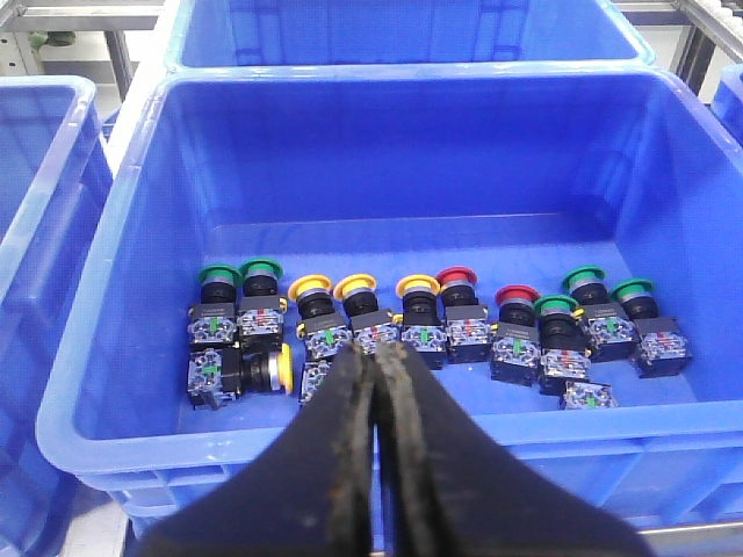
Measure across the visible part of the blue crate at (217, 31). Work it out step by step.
Physical size ~ 41.9 cm
Edges: (172, 34), (634, 29)
Size in pixels = sqrt((634 - 172)**2 + (34 - 29)**2) = 462 px
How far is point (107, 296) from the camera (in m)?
0.306
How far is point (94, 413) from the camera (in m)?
0.281
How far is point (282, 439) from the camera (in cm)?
7.7
